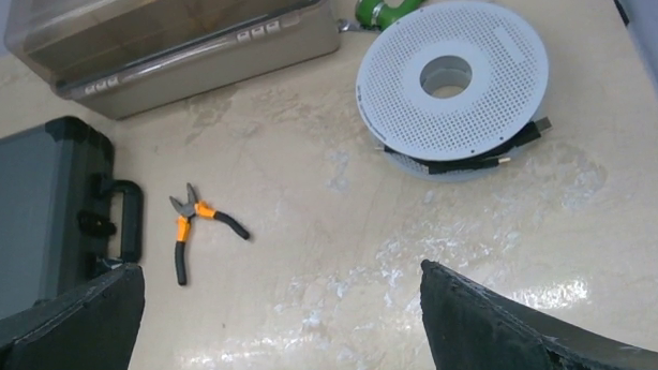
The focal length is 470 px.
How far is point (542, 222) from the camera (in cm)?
48.2
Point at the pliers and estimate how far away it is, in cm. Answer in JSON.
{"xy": [195, 207], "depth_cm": 63.7}
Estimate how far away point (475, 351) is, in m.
0.104
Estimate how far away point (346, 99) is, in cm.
62.0
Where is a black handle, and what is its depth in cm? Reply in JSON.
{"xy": [224, 218], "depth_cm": 61.4}
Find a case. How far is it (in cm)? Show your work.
Position in the image: (158, 14)
Edges: (8, 24), (334, 24)
Apparent size = 334 - 8 = 326 px
Physical size ~ 42.5 cm
Distance from the camera = focal length * physical size / apparent size = 470 * 42.5 / 326 = 61.3 cm
